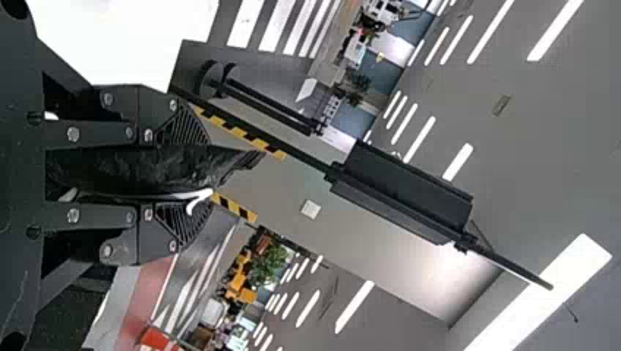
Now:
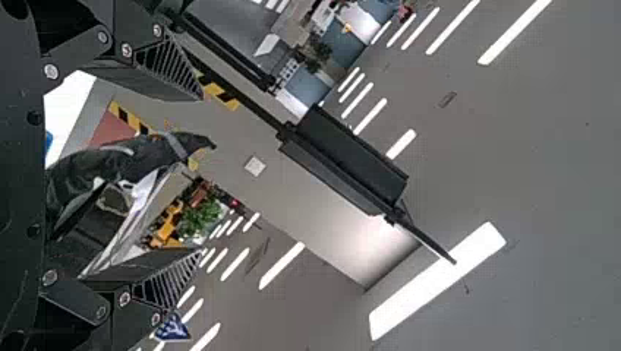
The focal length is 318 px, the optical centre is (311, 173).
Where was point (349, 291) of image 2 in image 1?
[432, 329]
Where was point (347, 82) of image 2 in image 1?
[391, 107]
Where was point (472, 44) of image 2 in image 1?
[517, 41]
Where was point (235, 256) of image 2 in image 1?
[307, 300]
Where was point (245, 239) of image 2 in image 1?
[314, 281]
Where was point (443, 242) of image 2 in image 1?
[530, 265]
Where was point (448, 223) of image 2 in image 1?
[532, 240]
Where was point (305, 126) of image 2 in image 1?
[351, 164]
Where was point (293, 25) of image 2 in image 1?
[328, 66]
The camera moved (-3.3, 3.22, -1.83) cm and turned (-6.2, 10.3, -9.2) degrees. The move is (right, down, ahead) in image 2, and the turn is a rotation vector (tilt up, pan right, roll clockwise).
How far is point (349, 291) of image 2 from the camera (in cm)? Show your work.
Same point in image 1: (432, 329)
Lens distortion: small
Without the rotation = (432, 329) rotated by (6.2, -10.3, 9.2) degrees = (345, 294)
Parallax in x = 345 − 349 = -4 px, too small to triangulate
Depth by eye ≈ 297.8 cm
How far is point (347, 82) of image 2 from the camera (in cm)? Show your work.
Same point in image 1: (391, 107)
Lens distortion: small
Without the rotation = (391, 107) rotated by (6.2, -10.3, 9.2) degrees = (346, 82)
Parallax in x = 346 − 347 = -1 px, too small to triangulate
Depth by eye ≈ 853.4 cm
